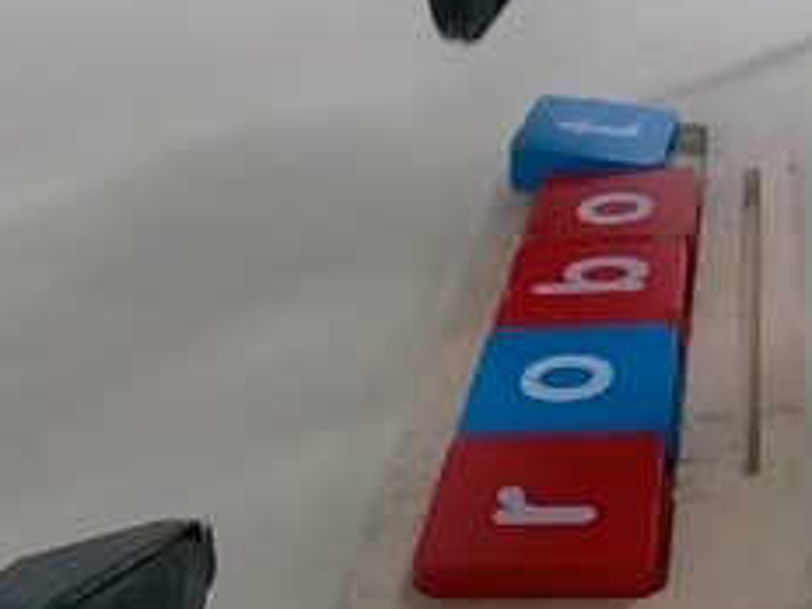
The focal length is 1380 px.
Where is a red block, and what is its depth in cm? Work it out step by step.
Position in the image: (537, 519)
Edge pixels: (428, 516), (670, 516)
Span in the image = 670 - 428 = 242 px
True span ≈ 3.2 cm
Distance = focal length * true span / span in the image = 1380 * 3.2 / 242 = 18.2 cm
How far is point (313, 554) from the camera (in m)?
0.214
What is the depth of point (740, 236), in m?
0.258
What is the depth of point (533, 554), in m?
0.177
